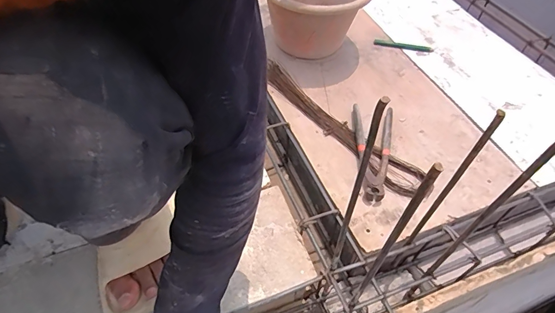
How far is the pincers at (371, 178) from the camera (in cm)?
67.0
